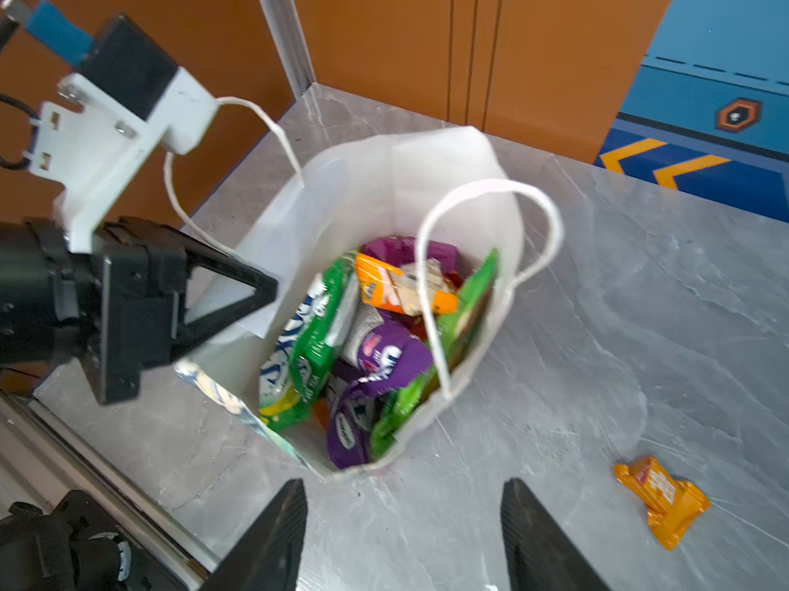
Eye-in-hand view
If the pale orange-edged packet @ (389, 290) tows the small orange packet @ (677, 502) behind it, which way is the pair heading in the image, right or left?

Left.

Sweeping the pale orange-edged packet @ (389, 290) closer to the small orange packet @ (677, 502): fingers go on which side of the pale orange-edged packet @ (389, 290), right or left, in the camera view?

Left.

